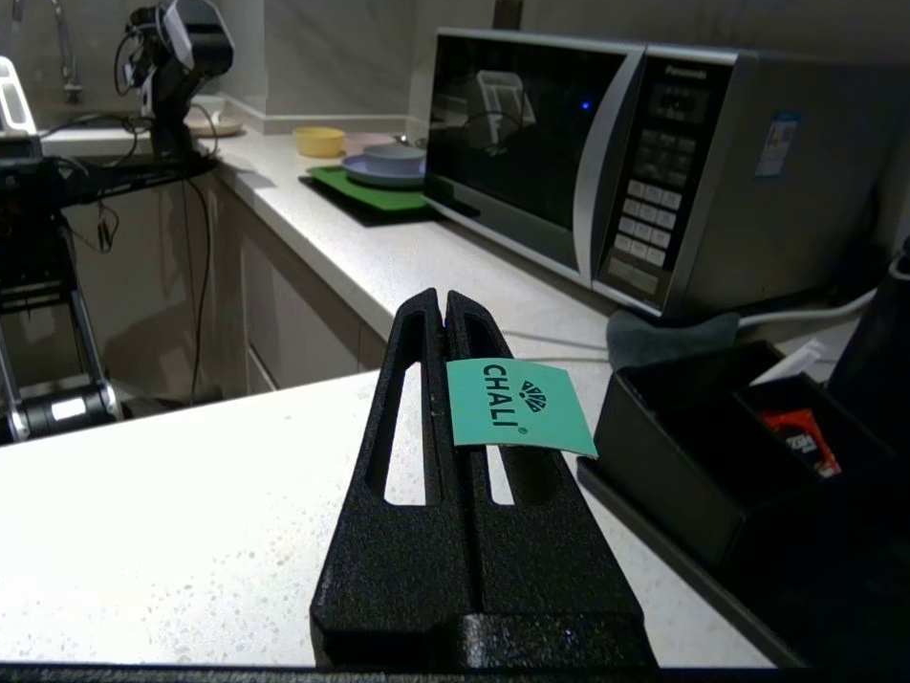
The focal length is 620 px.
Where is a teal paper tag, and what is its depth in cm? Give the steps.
Position in the image: (513, 397)
Edges: (449, 399), (581, 411)
Apparent span = √((581 - 449)² + (411 - 399)²) = 133 px
Real span ≈ 2.0 cm
Depth = focal length × real span / apparent span = 620 × 2.0 / 133 = 9.3 cm
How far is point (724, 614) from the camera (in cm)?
36.1
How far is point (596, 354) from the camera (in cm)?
62.4
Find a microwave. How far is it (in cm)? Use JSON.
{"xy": [666, 167], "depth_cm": 59.2}
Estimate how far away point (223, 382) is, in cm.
159.5
